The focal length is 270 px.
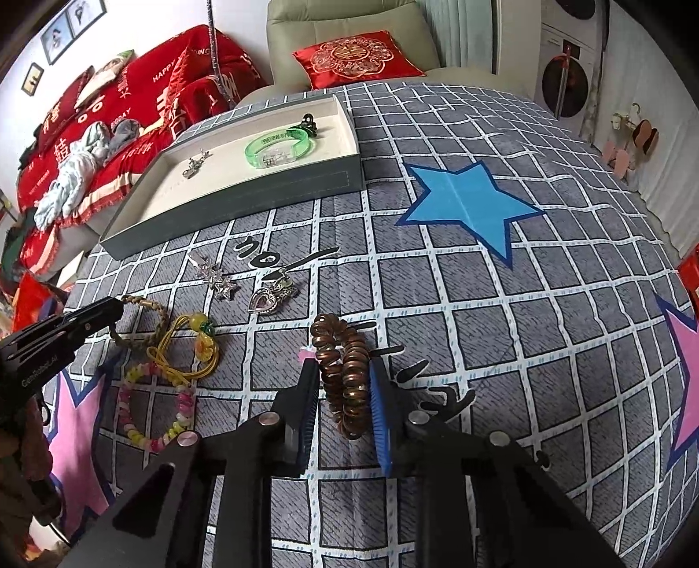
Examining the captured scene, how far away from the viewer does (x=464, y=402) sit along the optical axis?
119 millimetres

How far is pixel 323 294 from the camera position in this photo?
6.58 inches

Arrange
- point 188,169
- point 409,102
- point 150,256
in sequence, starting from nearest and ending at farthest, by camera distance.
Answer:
point 150,256 → point 188,169 → point 409,102

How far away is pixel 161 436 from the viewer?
0.121 m

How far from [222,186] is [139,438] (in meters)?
0.252

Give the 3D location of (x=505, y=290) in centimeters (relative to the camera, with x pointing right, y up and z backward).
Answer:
(10.0, -0.3, -15.3)

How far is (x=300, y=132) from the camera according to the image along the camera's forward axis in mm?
284

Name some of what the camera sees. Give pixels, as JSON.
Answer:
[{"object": "coiled brown spiral hair tie", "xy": [344, 373]}]

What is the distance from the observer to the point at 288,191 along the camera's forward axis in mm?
211

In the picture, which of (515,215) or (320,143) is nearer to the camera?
(515,215)

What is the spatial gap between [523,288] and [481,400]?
81mm

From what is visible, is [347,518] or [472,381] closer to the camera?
[347,518]

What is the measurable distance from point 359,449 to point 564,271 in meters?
0.184

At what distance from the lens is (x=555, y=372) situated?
4.61 inches

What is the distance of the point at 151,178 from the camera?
0.301 meters

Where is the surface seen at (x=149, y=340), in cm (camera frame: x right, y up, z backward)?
(-15.1, -4.0, -16.1)

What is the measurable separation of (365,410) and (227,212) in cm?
19.6

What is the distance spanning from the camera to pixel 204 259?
0.202 m
